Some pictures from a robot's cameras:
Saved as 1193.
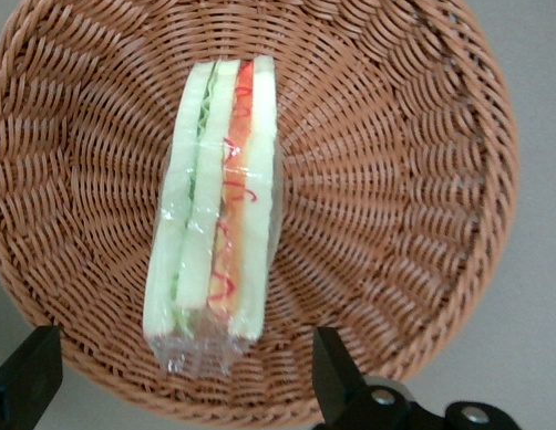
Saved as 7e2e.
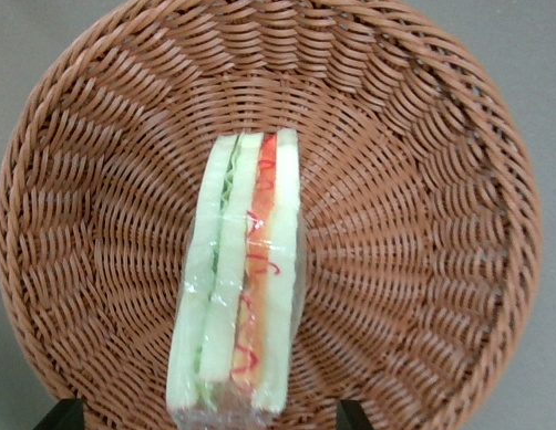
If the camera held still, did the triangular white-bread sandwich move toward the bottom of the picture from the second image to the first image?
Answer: No.
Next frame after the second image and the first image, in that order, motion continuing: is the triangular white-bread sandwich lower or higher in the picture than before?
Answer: Higher.
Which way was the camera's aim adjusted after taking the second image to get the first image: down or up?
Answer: Down.
